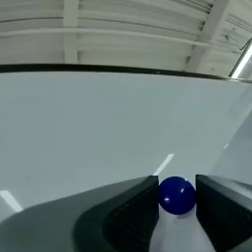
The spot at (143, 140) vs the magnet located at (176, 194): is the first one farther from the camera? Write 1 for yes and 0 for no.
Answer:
1
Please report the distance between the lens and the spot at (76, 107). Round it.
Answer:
Approximately 7 inches.
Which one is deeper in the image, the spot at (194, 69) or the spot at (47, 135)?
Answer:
The spot at (194, 69).
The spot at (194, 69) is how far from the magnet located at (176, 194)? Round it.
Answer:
Approximately 82 inches.
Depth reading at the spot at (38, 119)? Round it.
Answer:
Approximately 7 inches.
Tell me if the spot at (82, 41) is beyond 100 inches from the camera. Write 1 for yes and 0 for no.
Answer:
0
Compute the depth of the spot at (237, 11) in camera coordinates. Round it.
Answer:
Approximately 50 inches.
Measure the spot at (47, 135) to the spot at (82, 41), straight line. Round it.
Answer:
Approximately 57 inches.
